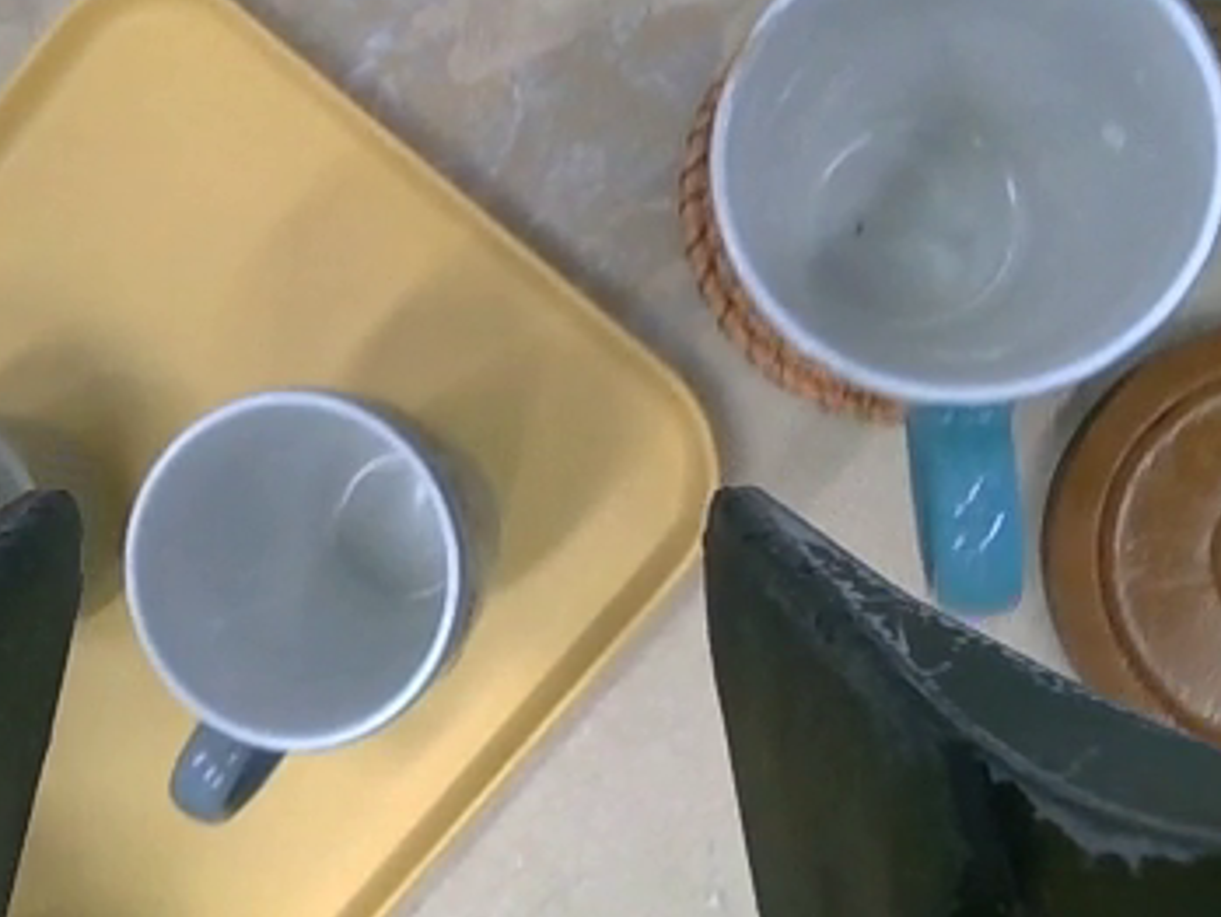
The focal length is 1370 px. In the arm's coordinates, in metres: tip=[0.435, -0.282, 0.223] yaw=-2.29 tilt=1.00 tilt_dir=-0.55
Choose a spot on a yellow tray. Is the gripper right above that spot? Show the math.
Yellow tray: at (173, 229)
Spot straight below the gripper: (622, 508)
Gap right in the image ≈ -0.120 m
Gap up in the image ≈ 0.075 m
Image right, in the arm's axes = (cos(yaw), sin(yaw)) = (cos(-2.29), sin(-2.29)) = (-0.659, -0.752)
Image up, in the arm's axes = (-sin(yaw), cos(yaw)) = (0.752, -0.659)
Move = gap right * image right + gap up * image up = -0.120 * (-0.659, -0.752) + 0.075 * (0.752, -0.659) = (0.135, 0.041) m
New position = tip + move = (0.435, -0.282) + (0.135, 0.041) = (0.570, -0.241) m
Distance to move = sqrt(0.135^2 + 0.041^2) = 0.141 m
Lined up (within 0.02 m)? 0.141 >= 0.02, so no
